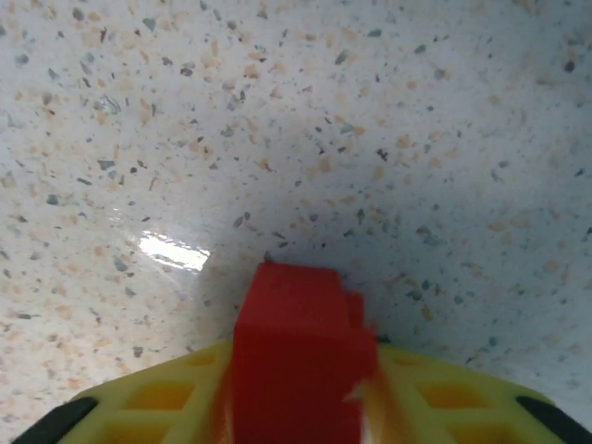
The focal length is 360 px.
1. the depth at the red lego at [296, 355]? A rough figure will do.
3 inches.
2. Between the red lego at [296, 355] and pixel [10, 316], how far is it? A rough figure will do.
3 inches.
3. depth from camera for pixel [260, 365]
A rough figure will do.
3 inches.
4. Which is farther out, pixel [10, 316] or pixel [452, 77]?
Pixel [10, 316].
5. How far from the camera would you say pixel [332, 50] is? A rough figure will do.
3 inches.
6. What's the range from the camera to pixel [315, 163]? A rough figure will do.
3 inches.
7. Depth to pixel [61, 113], please. A rough figure will do.
3 inches.
